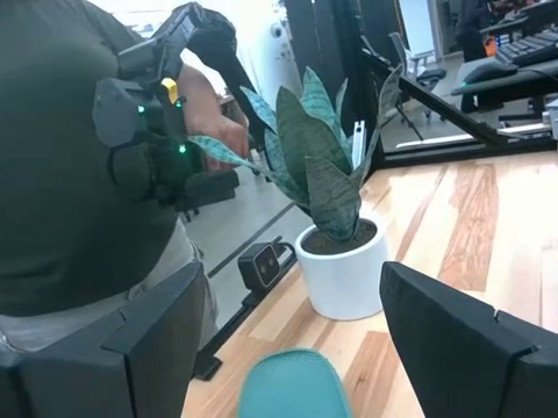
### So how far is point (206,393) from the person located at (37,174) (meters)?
0.289 m

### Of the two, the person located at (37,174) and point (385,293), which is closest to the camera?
point (385,293)

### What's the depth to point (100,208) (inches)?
17.3 in

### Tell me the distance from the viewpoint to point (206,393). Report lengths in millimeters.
344 mm

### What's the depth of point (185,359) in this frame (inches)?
3.3 in

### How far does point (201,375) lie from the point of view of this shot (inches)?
14.1 in

